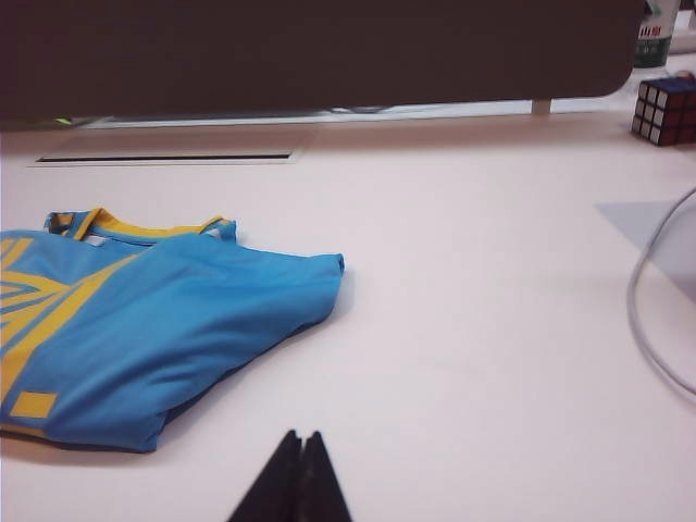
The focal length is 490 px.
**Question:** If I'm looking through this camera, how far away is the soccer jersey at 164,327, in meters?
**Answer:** 0.31 m

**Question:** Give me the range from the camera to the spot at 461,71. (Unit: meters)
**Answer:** 0.65 m

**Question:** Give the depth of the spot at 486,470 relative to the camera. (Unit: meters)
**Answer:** 0.25 m

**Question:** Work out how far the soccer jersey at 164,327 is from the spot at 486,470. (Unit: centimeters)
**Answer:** 20 cm

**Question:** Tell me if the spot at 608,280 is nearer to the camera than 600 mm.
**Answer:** yes

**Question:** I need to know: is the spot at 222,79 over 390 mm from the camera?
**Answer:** yes

